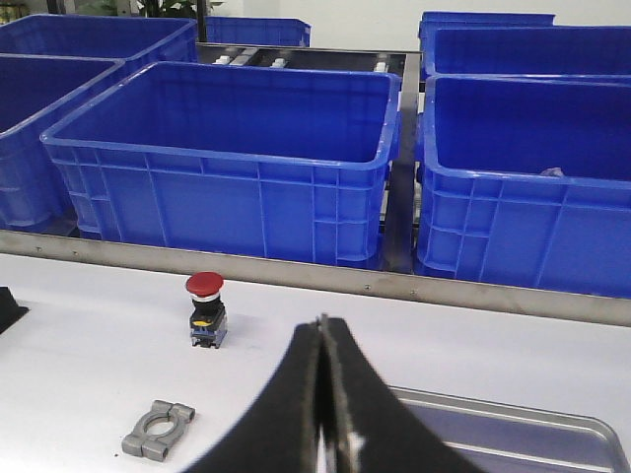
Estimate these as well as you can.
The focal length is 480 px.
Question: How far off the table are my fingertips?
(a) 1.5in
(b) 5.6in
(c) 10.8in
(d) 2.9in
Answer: c

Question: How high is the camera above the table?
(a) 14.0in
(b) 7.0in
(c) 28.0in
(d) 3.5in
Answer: a

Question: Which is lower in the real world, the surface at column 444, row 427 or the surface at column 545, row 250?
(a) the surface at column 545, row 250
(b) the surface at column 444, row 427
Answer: b

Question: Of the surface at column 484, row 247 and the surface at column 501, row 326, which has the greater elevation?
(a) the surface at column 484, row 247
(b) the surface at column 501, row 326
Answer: a

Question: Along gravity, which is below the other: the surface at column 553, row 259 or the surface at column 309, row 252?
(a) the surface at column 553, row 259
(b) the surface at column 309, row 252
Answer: b

